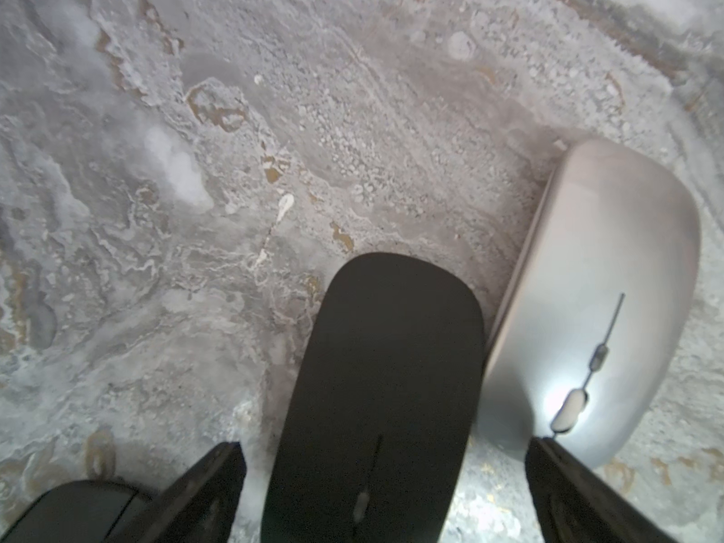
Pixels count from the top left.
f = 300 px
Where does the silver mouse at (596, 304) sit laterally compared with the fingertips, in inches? 2.6 inches right.
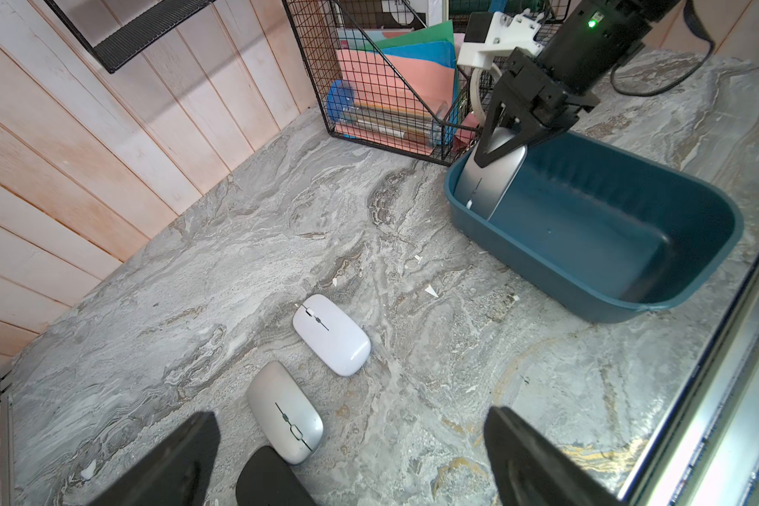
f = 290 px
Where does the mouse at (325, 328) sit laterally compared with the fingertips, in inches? 1.2 inches left.
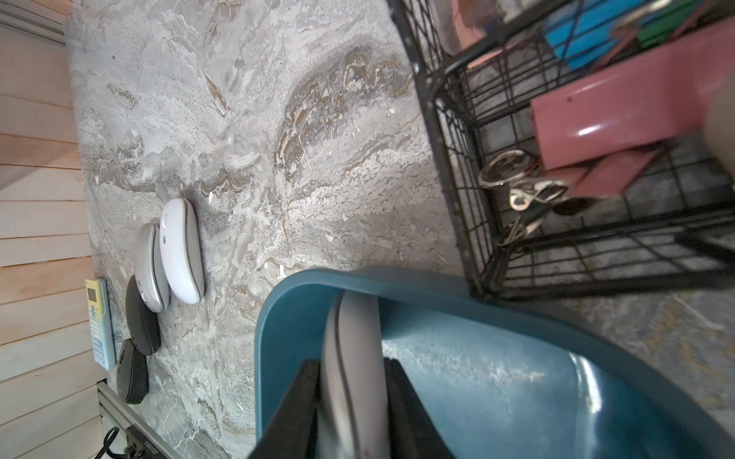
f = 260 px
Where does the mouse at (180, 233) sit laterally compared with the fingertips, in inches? 7.1 inches left.
